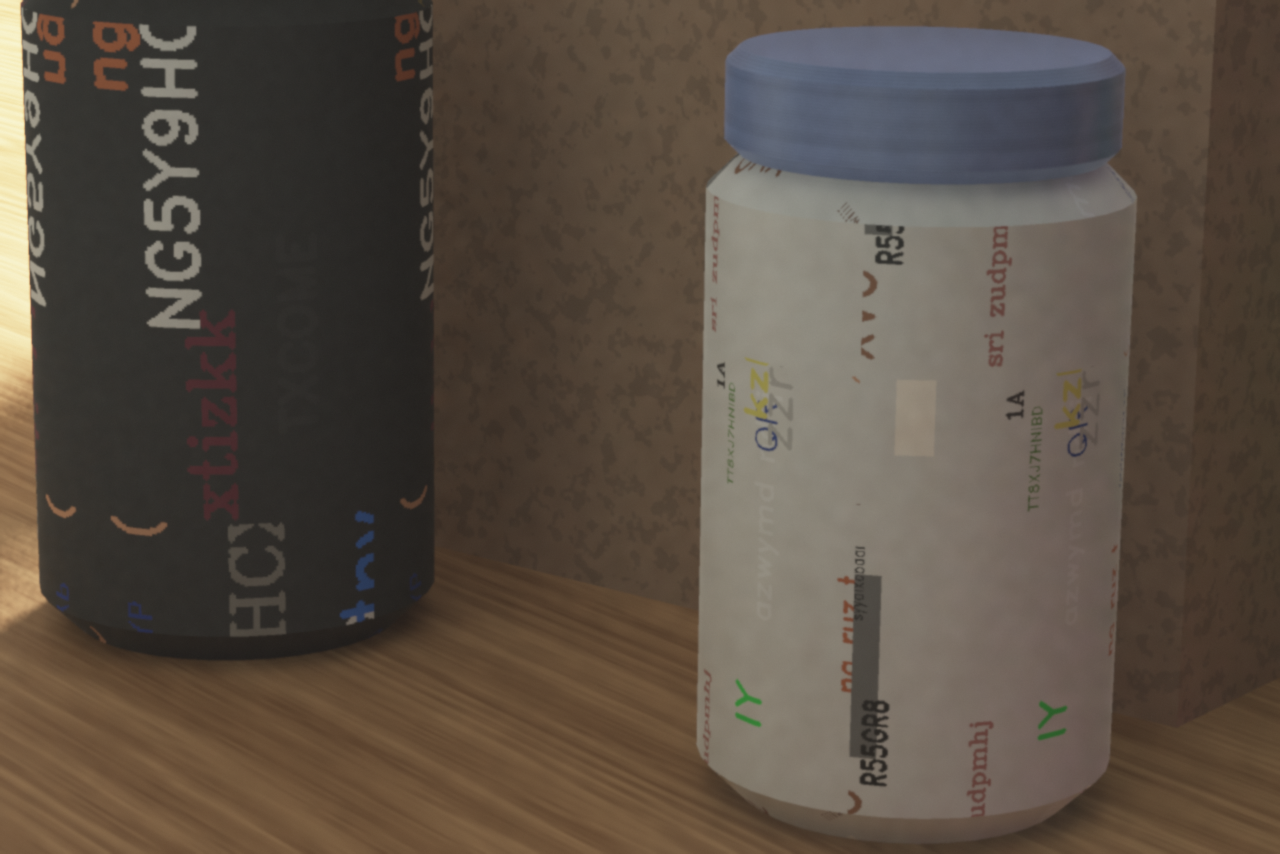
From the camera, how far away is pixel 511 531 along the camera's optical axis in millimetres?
591

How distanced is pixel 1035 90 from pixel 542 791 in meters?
0.13

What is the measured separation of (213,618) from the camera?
52.8cm

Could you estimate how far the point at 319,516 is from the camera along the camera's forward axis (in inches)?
20.80

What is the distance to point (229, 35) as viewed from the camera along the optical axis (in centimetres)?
50.5

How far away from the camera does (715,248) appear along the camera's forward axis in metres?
0.45

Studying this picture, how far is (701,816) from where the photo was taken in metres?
0.47

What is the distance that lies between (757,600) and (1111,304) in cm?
6.4

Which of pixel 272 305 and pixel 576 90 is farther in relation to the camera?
pixel 576 90

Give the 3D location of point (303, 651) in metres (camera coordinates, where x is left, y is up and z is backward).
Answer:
(0.056, -0.037, -0.538)

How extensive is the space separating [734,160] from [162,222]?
0.10 m

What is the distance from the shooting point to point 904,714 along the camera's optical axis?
44.8 centimetres

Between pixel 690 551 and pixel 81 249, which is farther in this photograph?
pixel 690 551

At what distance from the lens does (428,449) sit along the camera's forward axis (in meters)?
0.55

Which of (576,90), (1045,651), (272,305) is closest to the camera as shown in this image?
(1045,651)

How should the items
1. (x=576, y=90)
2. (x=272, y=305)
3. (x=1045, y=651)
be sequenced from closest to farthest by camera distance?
(x=1045, y=651) < (x=272, y=305) < (x=576, y=90)

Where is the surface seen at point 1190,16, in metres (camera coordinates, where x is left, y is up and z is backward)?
(-0.082, 0.061, -0.485)

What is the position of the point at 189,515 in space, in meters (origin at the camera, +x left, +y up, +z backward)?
(0.073, -0.014, -0.524)

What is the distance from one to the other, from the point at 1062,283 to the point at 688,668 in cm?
12.3

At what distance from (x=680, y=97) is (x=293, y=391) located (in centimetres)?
8.4

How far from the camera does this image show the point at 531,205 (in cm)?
57.4

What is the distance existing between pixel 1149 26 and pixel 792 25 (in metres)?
0.07

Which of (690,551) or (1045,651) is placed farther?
(690,551)
